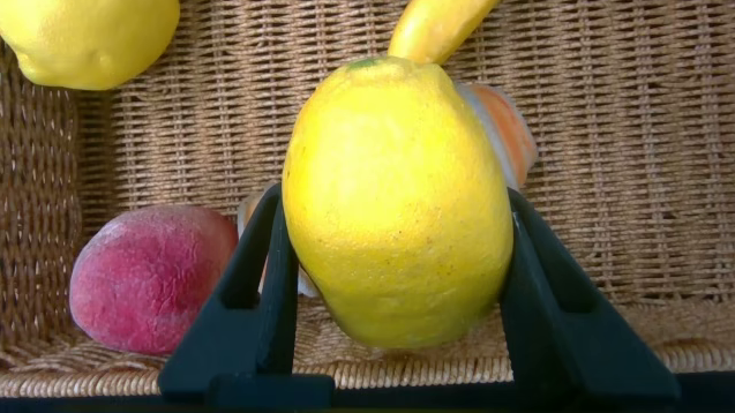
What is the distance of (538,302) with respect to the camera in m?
0.090

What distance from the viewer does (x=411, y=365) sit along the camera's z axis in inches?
5.58

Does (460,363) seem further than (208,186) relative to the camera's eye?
No

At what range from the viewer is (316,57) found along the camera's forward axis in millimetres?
211

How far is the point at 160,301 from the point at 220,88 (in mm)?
127

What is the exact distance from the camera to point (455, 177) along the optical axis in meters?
0.092

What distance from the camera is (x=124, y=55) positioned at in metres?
0.181

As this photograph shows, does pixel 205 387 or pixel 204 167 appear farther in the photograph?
pixel 204 167

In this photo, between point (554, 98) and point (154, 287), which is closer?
point (154, 287)

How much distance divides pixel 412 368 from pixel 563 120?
0.155m

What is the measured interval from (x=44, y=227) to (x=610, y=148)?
30.3 centimetres

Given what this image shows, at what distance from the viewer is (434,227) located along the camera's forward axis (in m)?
0.091

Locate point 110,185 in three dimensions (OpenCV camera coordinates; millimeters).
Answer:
(-152, -13, 219)

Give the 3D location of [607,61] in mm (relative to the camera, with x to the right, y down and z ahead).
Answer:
(130, -79, 203)

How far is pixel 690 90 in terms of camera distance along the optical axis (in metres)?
0.200

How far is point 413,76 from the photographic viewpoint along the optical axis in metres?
0.097

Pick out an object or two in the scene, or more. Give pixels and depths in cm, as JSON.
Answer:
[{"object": "lemon", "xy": [397, 207], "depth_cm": 9.0}]

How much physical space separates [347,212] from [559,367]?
0.057m
